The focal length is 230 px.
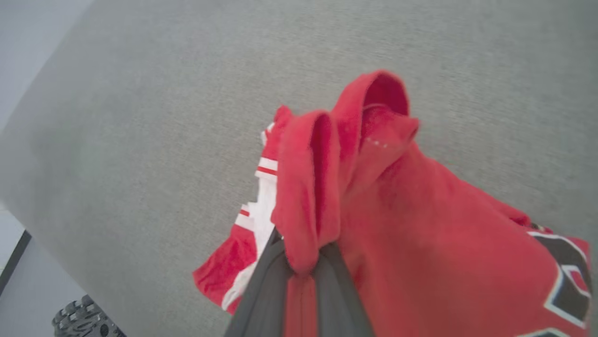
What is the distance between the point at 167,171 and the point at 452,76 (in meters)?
0.276

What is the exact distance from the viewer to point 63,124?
0.317 meters

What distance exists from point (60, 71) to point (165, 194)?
1.223 feet

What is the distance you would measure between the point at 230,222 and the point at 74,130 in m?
0.283

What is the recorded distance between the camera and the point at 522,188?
15.3 cm

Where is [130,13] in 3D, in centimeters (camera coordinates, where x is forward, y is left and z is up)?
(37.2, 28.0, 25.7)

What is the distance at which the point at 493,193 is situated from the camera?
156 mm

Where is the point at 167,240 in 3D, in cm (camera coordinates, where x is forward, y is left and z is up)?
(21.7, 12.3, -6.8)

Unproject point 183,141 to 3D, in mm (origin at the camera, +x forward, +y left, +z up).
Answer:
(237, 118, 27)

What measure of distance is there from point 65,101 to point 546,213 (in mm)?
566

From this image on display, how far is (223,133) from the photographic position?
0.741 feet

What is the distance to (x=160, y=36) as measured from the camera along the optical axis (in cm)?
31.1

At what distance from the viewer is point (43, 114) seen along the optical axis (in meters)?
0.347

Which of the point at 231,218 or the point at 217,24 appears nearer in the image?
the point at 231,218

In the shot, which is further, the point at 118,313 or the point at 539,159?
the point at 118,313

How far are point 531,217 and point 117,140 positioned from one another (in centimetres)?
39.3

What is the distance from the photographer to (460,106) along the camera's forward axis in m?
0.180

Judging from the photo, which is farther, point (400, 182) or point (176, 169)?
point (176, 169)

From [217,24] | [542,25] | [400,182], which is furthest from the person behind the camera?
[217,24]

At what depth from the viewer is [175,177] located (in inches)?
9.01

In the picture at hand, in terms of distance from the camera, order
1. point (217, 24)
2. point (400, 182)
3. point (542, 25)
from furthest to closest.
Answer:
point (217, 24)
point (542, 25)
point (400, 182)

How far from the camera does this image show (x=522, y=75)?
0.178 metres

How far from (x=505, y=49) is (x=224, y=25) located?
294 millimetres
